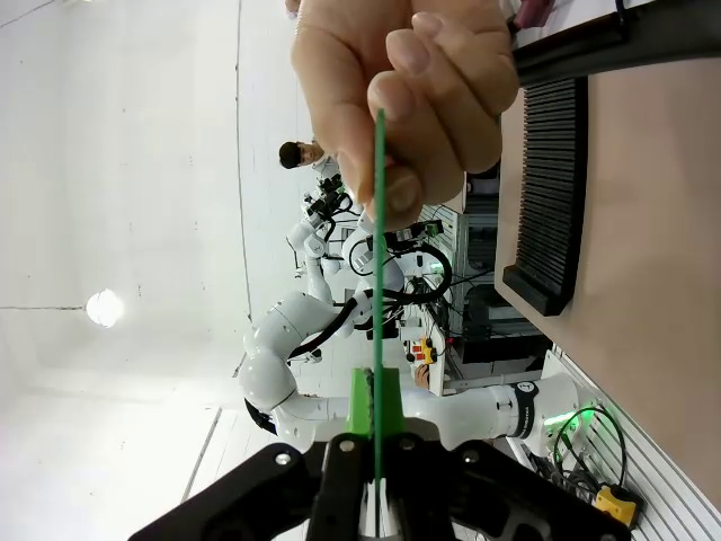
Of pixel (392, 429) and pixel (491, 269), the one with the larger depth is pixel (491, 269).
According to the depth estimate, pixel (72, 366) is 14.8 ft from the camera.
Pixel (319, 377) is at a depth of 15.3 ft.
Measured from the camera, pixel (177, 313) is 18.2 ft away.
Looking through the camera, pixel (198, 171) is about 16.2 ft away.
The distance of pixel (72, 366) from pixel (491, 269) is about 18.0 ft.
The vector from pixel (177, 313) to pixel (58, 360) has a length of 6.6 ft.
